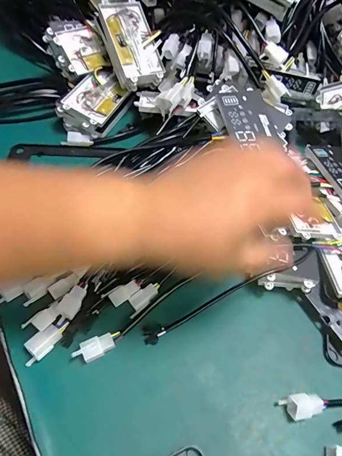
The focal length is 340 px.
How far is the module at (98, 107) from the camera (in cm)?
49.0
